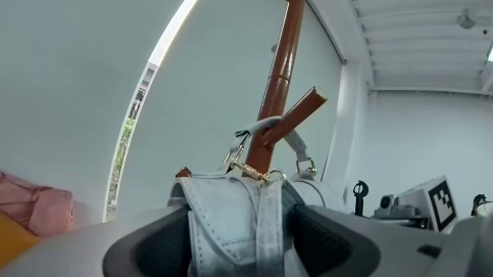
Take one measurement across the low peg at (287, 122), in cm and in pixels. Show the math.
Physical size ~ 7.1 cm
Endpoints: (263, 145), (319, 94)
Apparent size = sqrt((319 - 263)**2 + (145 - 94)**2) = 76 px
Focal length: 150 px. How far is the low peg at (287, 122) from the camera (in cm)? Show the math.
Distance = focal length * physical size / apparent size = 150 * 7.1 / 76 = 14.0 cm
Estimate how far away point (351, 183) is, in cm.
177.6
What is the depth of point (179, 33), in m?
0.502
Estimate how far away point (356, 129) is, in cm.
161.4
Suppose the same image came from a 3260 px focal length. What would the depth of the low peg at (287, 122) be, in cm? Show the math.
Distance = focal length * physical size / apparent size = 3260 * 7.1 / 76 = 304.6 cm
